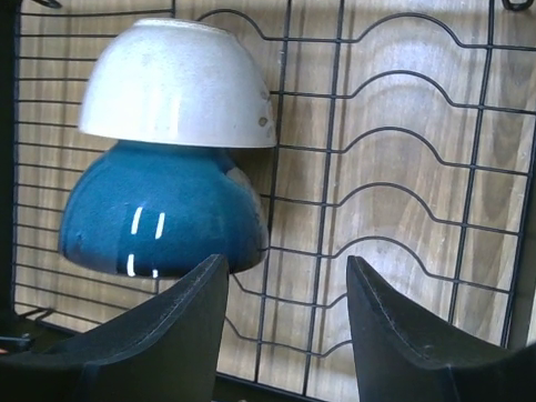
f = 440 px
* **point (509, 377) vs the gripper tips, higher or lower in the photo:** Lower.
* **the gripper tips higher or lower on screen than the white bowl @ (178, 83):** Lower.
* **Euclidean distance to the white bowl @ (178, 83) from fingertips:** 0.120 metres.
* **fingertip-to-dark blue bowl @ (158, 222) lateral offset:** 0.067 metres left.
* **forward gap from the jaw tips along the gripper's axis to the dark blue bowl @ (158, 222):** 0.054 metres.
